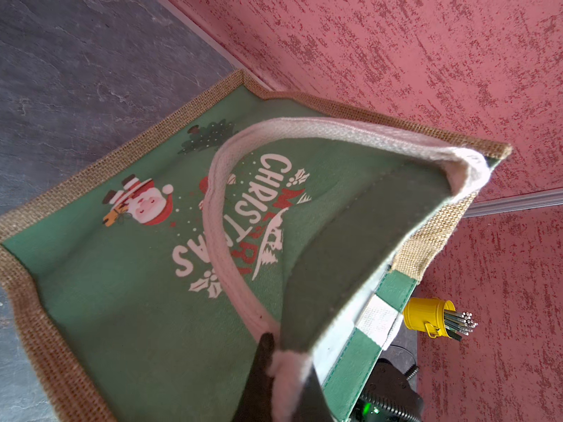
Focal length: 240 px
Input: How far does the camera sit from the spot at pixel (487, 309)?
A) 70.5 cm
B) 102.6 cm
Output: A)
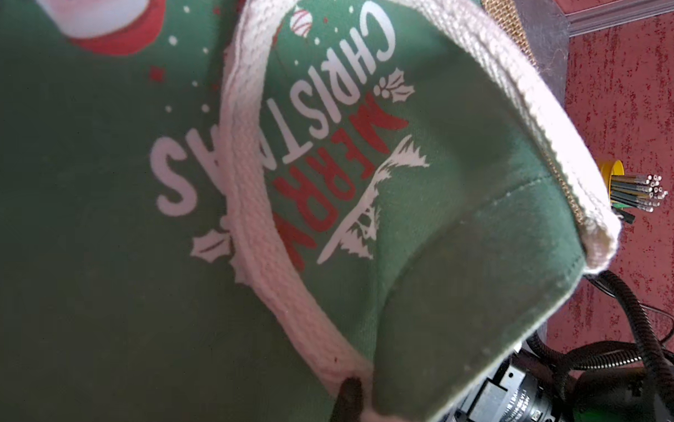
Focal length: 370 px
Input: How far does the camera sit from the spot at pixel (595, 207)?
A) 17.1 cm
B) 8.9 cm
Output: B)
